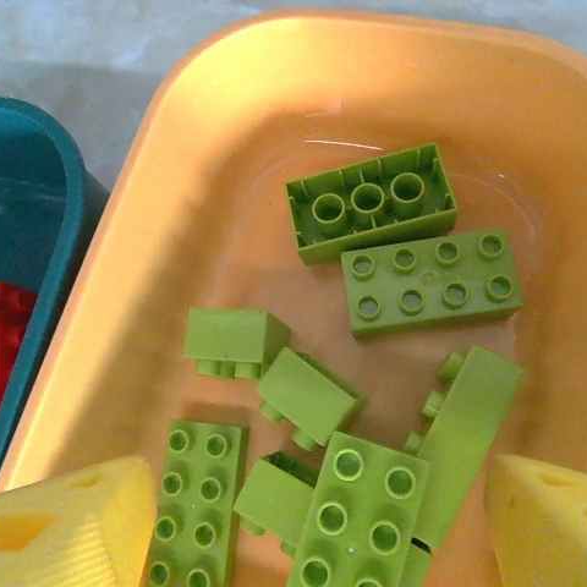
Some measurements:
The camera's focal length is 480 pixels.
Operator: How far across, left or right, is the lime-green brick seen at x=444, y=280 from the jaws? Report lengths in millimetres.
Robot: Right: 47 millimeters
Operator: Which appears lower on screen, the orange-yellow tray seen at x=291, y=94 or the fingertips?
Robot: The fingertips
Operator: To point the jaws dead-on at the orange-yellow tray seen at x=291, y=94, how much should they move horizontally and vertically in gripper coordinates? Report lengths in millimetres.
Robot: Left: 11 millimeters, up: 62 millimeters
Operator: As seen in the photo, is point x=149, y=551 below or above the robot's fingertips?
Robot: Below
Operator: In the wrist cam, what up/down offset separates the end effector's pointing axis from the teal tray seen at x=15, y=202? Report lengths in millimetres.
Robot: Up: 11 millimeters
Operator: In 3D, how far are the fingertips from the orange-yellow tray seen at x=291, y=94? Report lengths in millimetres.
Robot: 158 millimeters
